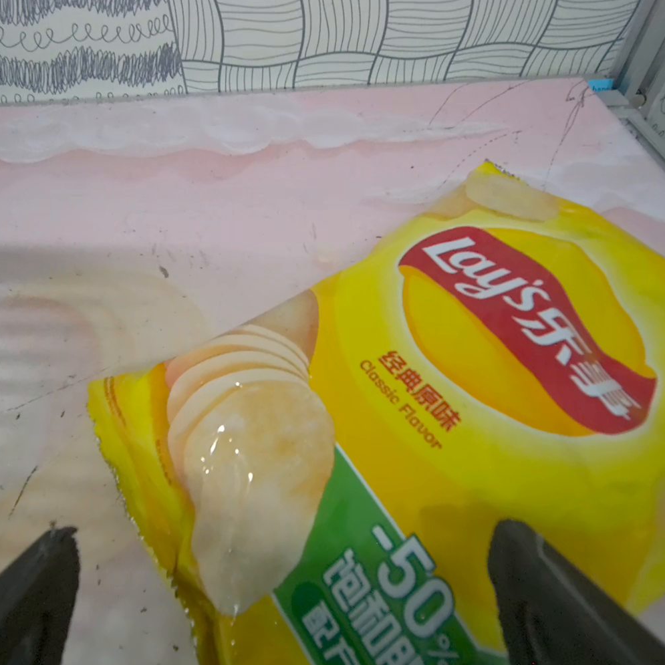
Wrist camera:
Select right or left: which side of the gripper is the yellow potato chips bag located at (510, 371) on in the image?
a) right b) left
a
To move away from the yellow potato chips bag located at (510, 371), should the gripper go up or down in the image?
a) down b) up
a
